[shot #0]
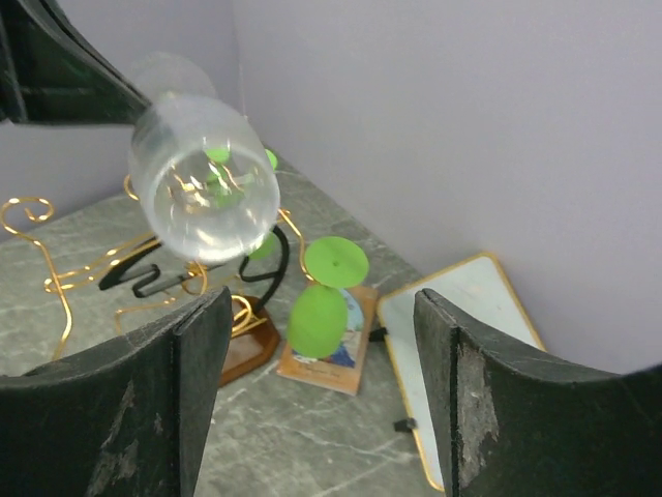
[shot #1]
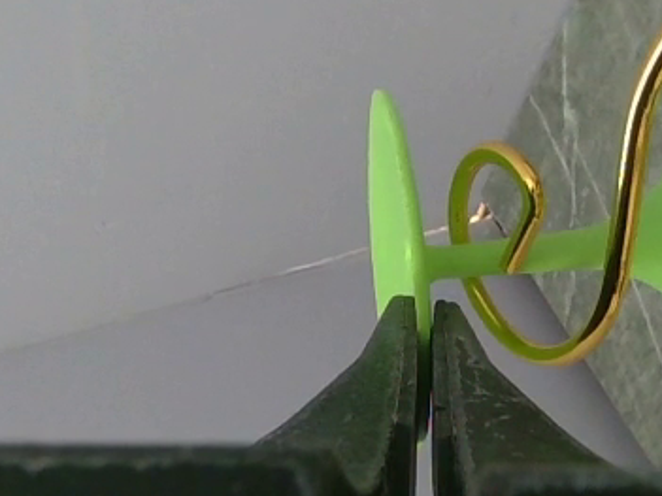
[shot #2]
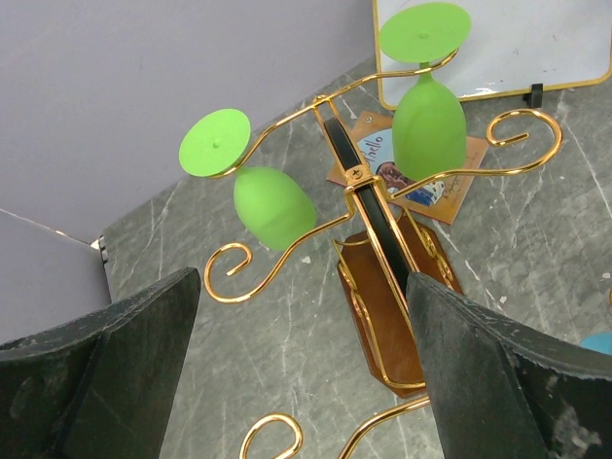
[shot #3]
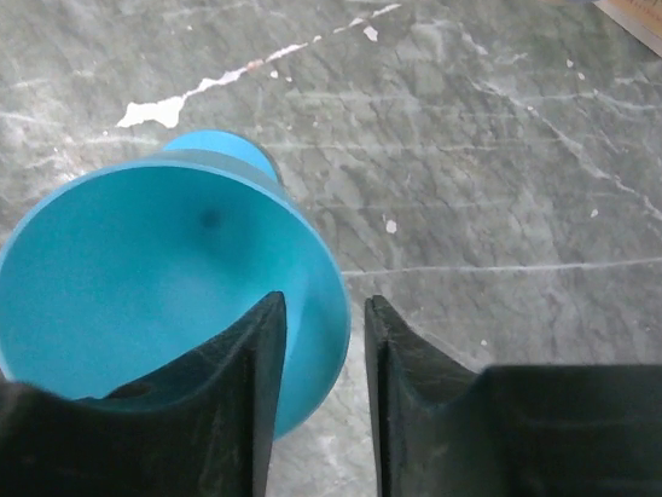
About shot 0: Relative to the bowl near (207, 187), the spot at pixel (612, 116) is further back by 233 mm.
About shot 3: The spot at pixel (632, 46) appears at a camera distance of 279 mm.
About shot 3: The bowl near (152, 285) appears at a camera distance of 175 mm.
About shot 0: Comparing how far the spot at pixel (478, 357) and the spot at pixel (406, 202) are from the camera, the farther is the spot at pixel (406, 202).
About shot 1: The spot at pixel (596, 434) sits 541 mm from the camera.
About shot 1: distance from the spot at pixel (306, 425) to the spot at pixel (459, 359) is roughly 29 mm
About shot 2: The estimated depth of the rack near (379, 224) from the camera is 231 mm.
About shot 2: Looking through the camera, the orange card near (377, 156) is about 574 mm away.
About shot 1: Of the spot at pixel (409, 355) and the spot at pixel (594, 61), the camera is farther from the spot at pixel (594, 61).
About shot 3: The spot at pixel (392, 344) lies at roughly 99 mm from the camera.
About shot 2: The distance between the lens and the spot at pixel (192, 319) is 143 mm.
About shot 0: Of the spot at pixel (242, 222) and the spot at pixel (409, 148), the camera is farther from the spot at pixel (409, 148).
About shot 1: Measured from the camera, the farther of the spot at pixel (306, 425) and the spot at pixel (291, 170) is the spot at pixel (291, 170).
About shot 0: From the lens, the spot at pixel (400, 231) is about 786 mm away.
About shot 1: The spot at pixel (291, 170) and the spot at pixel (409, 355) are 401 mm apart.
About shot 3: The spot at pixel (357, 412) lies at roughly 306 mm from the camera.
